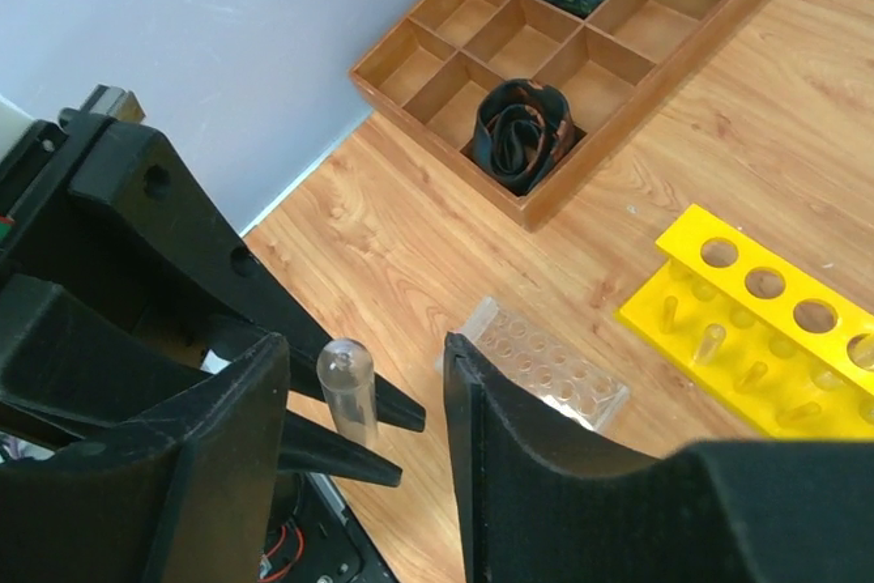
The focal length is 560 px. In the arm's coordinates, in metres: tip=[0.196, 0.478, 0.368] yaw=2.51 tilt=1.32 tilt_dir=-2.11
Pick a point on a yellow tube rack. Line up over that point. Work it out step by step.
Yellow tube rack: at (768, 379)
Where the gripper would land: (538, 472)
Error right in the picture ≈ 0.169 m
Error up in the picture ≈ 0.054 m
Picture right, in the arm's axes = (cos(yaw), sin(yaw)) = (cos(2.51), sin(2.51)) = (-0.807, 0.590)
Picture up, in the arm's axes = (-sin(yaw), cos(yaw)) = (-0.590, -0.807)
Move = error right × picture right + error up × picture up = 0.169 × (-0.807, 0.590) + 0.054 × (-0.590, -0.807) = (-0.168, 0.056) m
New position = tip + move = (0.196, 0.478) + (-0.168, 0.056) = (0.028, 0.534) m
Length of the move = √((-0.168)² + 0.056²) = 0.177 m
Lined up to begin with (within 0.02 m)? 0.177 ≥ 0.02, so no
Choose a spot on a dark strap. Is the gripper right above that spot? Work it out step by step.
Dark strap: at (525, 131)
Where the gripper would land: (538, 472)
Error right in the picture ≈ 0.028 m, after correcting for the viewing angle (in raw pixels, the point is left of the landing spot)
Error up in the picture ≈ 0.280 m
Picture right, in the arm's axes = (cos(yaw), sin(yaw)) = (cos(2.51), sin(2.51)) = (-0.807, 0.590)
Picture up, in the arm's axes = (-sin(yaw), cos(yaw)) = (-0.590, -0.807)
Move = error right × picture right + error up × picture up = 0.028 × (-0.807, 0.590) + 0.280 × (-0.590, -0.807) = (-0.188, -0.209) m
New position = tip + move = (0.196, 0.478) + (-0.188, -0.209) = (0.008, 0.269) m
Length of the move = √((-0.188)² + (-0.209)²) = 0.281 m
Lined up (within 0.02 m)? 0.281 ≥ 0.02, so no
